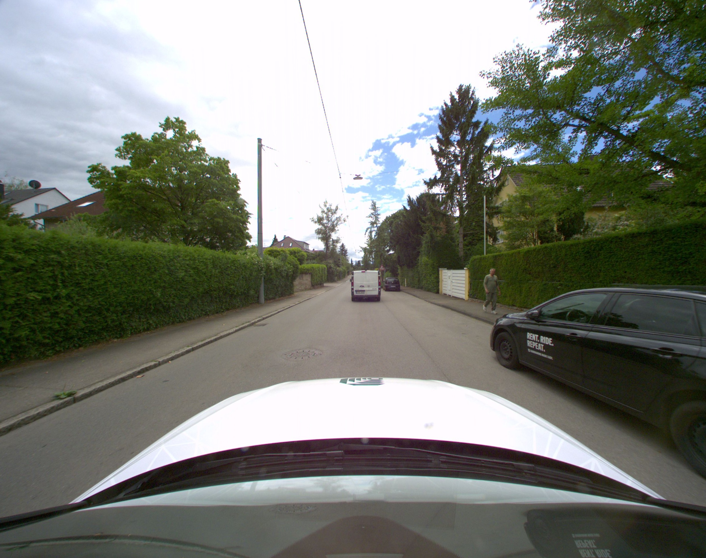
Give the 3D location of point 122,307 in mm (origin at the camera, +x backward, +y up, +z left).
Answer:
(-6138, -693, 5473)

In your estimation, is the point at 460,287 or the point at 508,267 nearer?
the point at 508,267

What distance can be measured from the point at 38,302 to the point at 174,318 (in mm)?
3662

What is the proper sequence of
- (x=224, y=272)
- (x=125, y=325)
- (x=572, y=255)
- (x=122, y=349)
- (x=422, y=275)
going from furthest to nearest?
(x=422, y=275), (x=224, y=272), (x=572, y=255), (x=125, y=325), (x=122, y=349)

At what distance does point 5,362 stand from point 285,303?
437 inches

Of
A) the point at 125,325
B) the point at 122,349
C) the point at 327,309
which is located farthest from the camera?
the point at 327,309

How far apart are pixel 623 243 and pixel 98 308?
11863mm

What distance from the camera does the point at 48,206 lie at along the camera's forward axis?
107ft

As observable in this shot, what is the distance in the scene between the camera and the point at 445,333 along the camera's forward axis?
22.8ft

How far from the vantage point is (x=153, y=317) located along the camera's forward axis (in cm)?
730

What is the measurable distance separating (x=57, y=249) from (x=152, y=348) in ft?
7.98

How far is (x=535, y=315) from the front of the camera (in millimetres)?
3915

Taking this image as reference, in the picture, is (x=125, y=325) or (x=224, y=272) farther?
(x=224, y=272)

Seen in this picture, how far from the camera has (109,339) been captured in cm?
608

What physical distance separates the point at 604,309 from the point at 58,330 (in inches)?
338

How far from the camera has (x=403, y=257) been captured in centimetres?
3117

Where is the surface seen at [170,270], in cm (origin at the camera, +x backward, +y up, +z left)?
(-748, 20, 529)

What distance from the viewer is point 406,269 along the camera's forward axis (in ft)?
114

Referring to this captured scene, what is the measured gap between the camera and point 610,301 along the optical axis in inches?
114

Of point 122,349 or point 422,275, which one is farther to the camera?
point 422,275

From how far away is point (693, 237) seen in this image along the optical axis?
16.1 feet

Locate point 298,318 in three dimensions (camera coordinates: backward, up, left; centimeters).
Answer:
(-1005, -155, 226)

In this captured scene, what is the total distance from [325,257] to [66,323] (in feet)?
173
